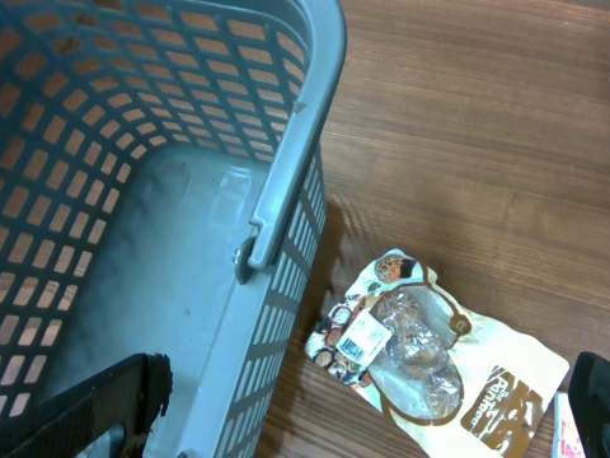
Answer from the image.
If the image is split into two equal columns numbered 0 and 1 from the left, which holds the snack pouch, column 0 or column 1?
Column 1.
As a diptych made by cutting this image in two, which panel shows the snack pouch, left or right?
Right.
